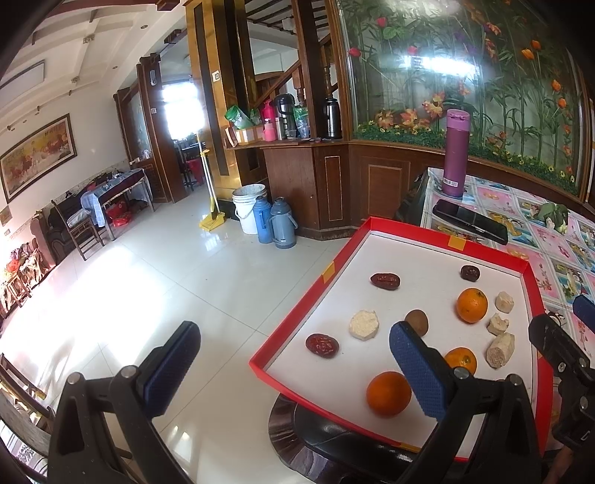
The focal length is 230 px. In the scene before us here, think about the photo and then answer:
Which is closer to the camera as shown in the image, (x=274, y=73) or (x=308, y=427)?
(x=308, y=427)

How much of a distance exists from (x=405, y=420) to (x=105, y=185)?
12.288ft

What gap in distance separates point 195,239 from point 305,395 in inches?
84.56

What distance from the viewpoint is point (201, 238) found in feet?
6.69

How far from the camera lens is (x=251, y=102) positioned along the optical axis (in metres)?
1.73

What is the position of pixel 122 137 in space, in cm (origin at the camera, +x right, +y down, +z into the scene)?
(-346.1, -240.9, 315.7)

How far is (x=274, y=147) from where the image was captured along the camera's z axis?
4.891 feet

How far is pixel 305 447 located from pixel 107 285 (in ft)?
7.71

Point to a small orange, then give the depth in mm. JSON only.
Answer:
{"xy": [463, 359], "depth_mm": 124}

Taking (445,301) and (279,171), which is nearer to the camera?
(445,301)

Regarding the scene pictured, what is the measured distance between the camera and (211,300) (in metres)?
1.37

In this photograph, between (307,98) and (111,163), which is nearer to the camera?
(307,98)

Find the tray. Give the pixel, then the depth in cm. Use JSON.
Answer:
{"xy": [298, 320], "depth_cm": 20.6}

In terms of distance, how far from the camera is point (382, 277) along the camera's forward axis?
0.763 feet

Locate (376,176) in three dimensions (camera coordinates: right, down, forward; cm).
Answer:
(54.3, -52.5, 136.8)

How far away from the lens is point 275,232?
1.69 meters

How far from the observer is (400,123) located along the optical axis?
1.13 metres

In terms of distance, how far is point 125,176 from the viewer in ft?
8.44

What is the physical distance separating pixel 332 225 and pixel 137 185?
3.22 metres
